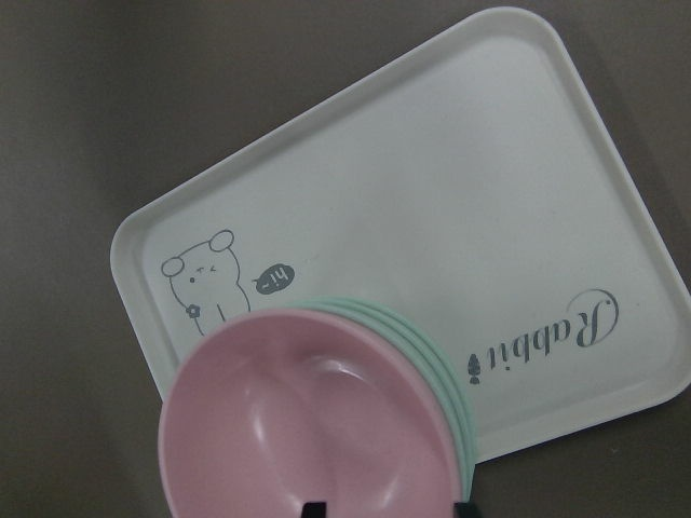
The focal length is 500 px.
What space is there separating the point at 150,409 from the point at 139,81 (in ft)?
0.74

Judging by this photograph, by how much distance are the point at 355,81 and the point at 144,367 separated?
0.24m

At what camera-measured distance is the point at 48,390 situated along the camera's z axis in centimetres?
37.6

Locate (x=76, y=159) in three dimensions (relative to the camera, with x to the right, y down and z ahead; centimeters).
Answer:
(-19.5, -7.1, 35.9)

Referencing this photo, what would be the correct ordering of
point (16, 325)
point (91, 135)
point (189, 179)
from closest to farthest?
point (189, 179) < point (91, 135) < point (16, 325)

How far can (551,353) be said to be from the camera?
270 millimetres

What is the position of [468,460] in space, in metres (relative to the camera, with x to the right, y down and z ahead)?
(0.063, 0.106, 0.259)

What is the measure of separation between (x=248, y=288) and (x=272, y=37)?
0.522 ft

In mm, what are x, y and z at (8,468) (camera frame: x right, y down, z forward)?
(-267, 167, 391)

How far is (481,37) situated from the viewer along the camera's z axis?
0.27 metres

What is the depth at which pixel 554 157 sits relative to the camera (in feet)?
0.88

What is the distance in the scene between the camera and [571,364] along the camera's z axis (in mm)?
267

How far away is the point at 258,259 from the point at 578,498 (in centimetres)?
22.8

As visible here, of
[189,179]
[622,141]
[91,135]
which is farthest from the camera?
[91,135]

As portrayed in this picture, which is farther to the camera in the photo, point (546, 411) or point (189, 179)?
point (189, 179)

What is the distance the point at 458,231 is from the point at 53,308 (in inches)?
11.78

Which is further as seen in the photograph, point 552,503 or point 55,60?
point 55,60

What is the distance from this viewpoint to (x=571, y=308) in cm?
26.6

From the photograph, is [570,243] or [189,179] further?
[189,179]

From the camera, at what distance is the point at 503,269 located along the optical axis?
0.28 meters

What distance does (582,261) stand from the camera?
26.4 cm

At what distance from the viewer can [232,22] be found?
31.9 centimetres
